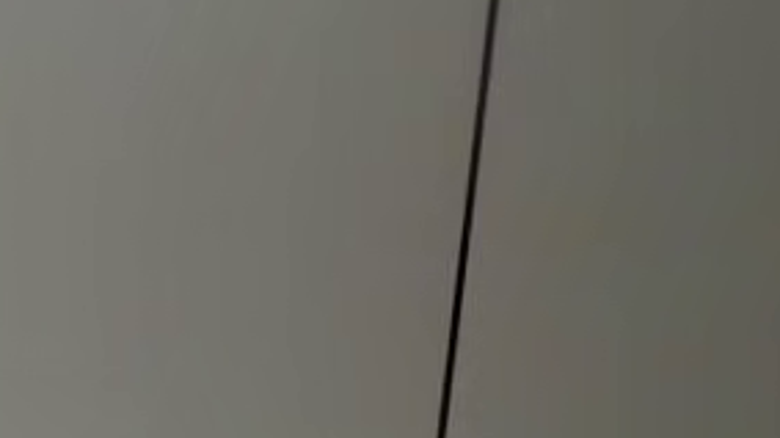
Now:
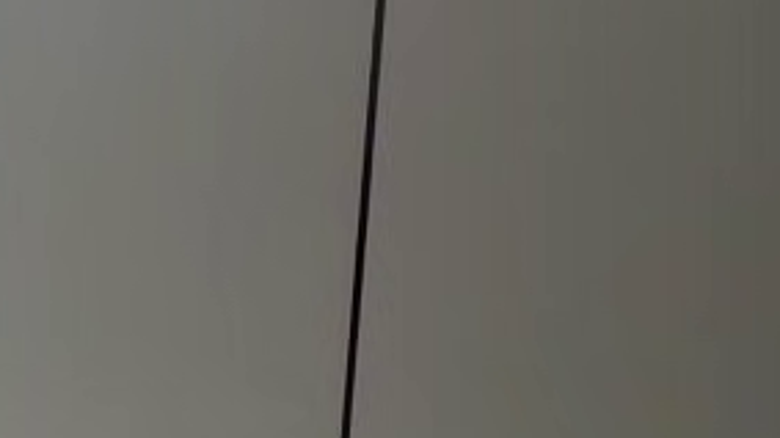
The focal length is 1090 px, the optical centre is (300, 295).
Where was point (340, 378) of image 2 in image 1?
out of view
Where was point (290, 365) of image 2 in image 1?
[376, 426]
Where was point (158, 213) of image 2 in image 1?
[246, 268]
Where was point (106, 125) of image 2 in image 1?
[197, 178]
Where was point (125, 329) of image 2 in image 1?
[208, 384]
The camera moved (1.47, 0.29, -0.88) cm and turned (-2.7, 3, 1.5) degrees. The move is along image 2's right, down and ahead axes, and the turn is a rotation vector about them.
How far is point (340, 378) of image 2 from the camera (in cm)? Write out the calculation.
Match in image 1: out of view, so can't triangulate
Depth ≈ 51.5 cm
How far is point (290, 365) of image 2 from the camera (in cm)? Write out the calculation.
Match in image 1: (376, 426)
Lens distortion: small
Without the rotation = (376, 426) rotated by (2.7, -3, -1.5) degrees = (321, 373)
Parallax in x = 321 - 290 = 31 px
Pixels from centre = 321 - 300 = 21 px
Depth = (focal length × move right - pixels from centre × move ahead) / parallax = (1090 × 1.47 - 21 × (-0.88)) / 31 = (1602.3 - (-18.48)) / 31 = 1620.78 / 31 = 52.3 cm
